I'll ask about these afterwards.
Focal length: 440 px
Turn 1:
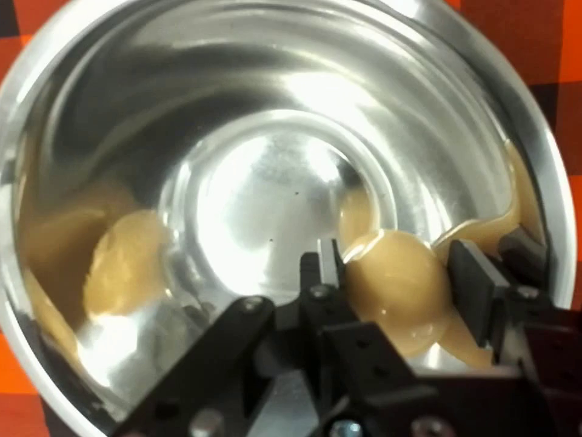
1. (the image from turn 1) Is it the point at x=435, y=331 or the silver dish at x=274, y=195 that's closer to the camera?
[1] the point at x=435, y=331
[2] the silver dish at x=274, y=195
[1]
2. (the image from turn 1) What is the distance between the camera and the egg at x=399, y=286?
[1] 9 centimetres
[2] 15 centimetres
[2]
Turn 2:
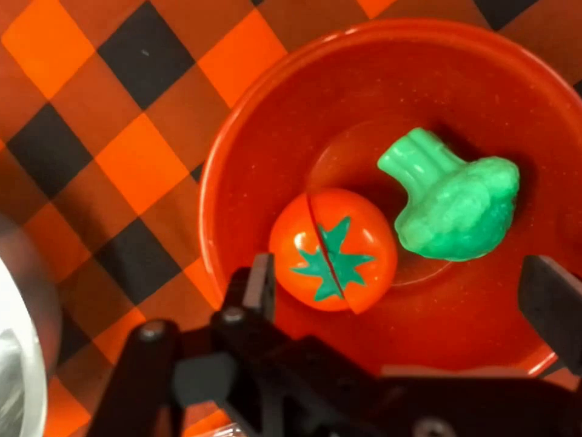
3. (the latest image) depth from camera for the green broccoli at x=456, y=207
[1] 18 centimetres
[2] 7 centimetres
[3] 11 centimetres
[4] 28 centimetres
[1]
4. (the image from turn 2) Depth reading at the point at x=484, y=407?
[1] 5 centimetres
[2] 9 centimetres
[2]
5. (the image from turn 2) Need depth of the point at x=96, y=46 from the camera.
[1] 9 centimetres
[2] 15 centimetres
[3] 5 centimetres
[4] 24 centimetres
[4]
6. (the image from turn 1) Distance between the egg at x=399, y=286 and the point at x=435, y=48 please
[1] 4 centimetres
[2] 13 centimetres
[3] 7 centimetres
[3]
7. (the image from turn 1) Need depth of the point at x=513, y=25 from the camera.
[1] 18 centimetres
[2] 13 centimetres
[1]
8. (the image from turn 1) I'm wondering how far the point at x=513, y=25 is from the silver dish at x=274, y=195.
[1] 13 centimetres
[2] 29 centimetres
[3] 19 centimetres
[1]
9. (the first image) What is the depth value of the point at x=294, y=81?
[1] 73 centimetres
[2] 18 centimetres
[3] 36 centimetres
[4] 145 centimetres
[2]
